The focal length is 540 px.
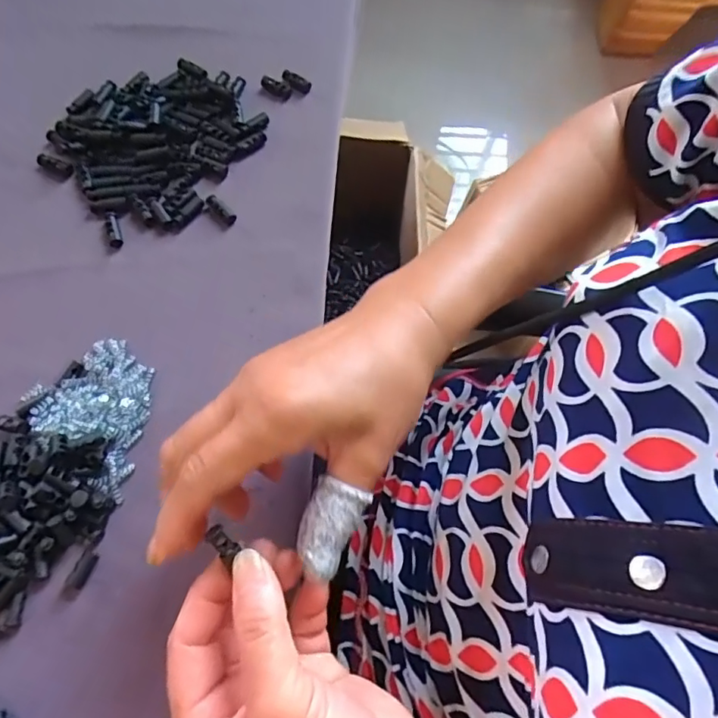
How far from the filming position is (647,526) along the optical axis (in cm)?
17.3

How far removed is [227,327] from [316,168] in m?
0.15

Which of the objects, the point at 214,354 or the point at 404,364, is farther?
the point at 214,354

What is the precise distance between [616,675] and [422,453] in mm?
209

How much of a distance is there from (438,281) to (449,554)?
13.7 cm

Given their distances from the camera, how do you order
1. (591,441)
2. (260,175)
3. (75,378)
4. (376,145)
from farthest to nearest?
(376,145) → (260,175) → (75,378) → (591,441)

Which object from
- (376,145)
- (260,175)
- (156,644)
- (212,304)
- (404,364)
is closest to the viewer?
(404,364)

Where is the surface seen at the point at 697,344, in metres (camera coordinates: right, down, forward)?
(0.115, -0.005, 0.181)

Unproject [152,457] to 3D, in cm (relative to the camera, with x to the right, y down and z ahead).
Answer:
(-12.0, 5.7, 31.2)

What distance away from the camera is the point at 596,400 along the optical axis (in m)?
0.20

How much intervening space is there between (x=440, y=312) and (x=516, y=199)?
0.286ft

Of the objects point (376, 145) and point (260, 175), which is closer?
point (260, 175)

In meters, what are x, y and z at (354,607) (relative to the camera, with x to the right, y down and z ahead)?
(-0.003, 0.159, 0.343)

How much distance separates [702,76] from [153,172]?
33.7 cm

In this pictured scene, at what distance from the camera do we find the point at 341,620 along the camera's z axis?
345 millimetres

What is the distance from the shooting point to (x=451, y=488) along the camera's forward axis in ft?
0.94

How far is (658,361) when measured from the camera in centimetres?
18.6

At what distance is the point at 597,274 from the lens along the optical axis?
9.13 inches

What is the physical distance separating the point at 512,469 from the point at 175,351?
21.4 cm

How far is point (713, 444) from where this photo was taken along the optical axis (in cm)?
16.9

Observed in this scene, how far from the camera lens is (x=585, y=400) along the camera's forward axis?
0.680ft

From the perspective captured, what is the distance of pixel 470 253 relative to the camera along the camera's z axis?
28.1 centimetres

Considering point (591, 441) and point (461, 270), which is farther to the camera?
point (461, 270)
